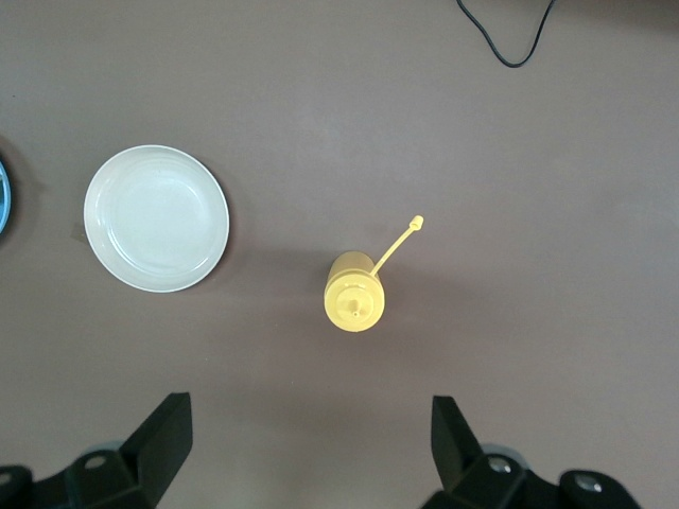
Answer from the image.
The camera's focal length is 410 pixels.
Is the cream-white plate at pixel <156, 211> too big across to fit between gripper fingers set to 30 cm?
no
From the camera's view, compared with the cream-white plate at pixel <156, 211>, is the blue plate at pixel <5, 196> right or left?
left
